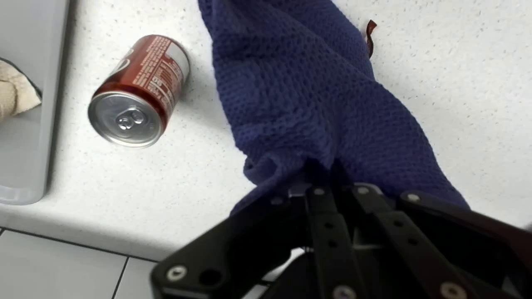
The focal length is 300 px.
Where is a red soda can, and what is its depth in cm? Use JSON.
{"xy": [145, 83], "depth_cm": 22.6}
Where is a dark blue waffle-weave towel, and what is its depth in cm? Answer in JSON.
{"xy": [290, 83], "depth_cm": 13.9}
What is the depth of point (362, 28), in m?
0.277
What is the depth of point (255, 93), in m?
0.135
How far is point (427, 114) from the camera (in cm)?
34.0
